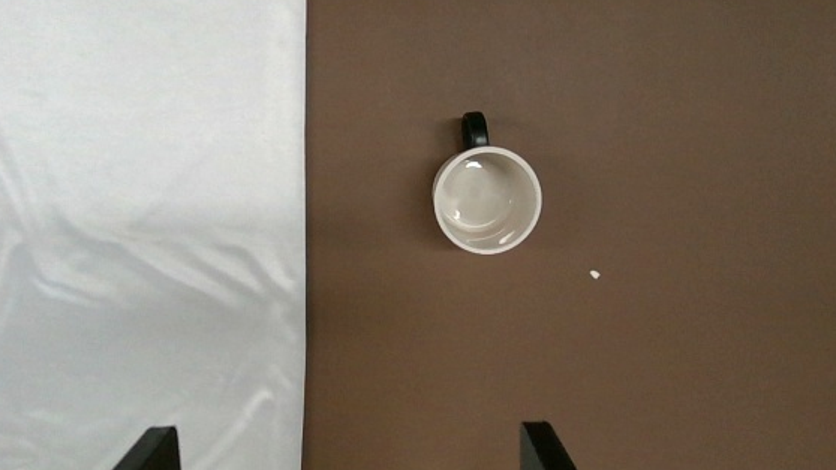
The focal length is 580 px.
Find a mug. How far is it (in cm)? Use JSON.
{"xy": [487, 196], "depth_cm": 59.0}
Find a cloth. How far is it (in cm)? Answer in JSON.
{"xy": [108, 243], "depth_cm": 60.4}
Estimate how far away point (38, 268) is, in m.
0.61
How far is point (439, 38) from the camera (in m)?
0.57
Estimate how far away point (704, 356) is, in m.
0.61
